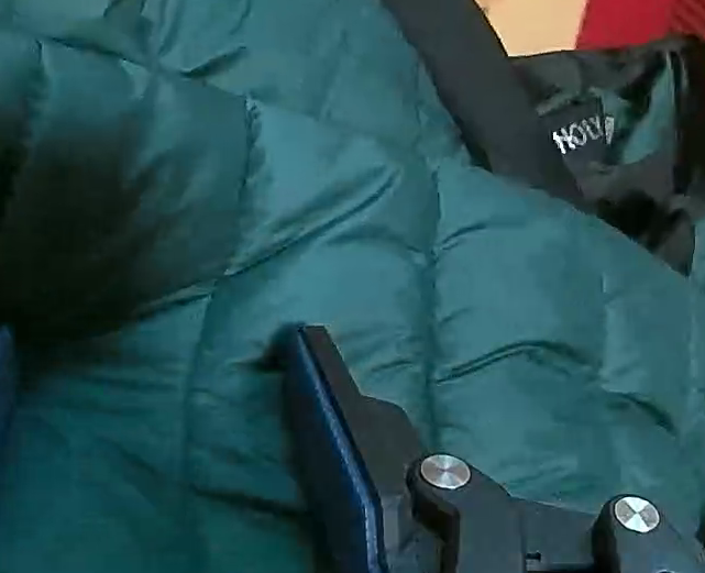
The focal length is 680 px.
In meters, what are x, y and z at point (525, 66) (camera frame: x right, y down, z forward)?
(0.072, -0.083, 0.255)

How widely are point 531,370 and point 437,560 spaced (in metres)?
0.070

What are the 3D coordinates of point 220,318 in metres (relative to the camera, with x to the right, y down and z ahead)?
(-0.022, 0.005, 0.114)

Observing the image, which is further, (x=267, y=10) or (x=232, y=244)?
(x=267, y=10)

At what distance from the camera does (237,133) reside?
0.111 metres

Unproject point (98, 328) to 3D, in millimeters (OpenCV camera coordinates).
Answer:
(-41, 7, 105)

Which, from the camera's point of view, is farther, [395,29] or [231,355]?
[395,29]

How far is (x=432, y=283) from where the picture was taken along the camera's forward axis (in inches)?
5.51

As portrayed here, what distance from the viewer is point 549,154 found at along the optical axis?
0.655ft

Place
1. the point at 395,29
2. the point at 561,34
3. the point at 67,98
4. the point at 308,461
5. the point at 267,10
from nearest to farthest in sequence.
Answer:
the point at 67,98
the point at 308,461
the point at 267,10
the point at 395,29
the point at 561,34

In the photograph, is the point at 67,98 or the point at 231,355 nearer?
the point at 67,98

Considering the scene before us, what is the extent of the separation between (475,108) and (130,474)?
13.9 centimetres

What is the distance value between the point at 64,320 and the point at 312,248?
0.153 feet

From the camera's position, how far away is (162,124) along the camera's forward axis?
9.7cm

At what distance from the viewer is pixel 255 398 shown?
11.2 cm

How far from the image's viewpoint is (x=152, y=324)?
10.9 cm

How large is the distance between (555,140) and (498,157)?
1.06 inches

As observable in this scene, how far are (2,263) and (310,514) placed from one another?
0.061 metres

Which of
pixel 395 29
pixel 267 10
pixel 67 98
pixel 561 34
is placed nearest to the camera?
pixel 67 98

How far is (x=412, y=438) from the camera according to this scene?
0.098 m

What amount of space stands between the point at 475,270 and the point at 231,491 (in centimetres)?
7.0

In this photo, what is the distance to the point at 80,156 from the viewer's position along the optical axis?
8.7 centimetres

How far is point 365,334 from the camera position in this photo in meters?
0.126
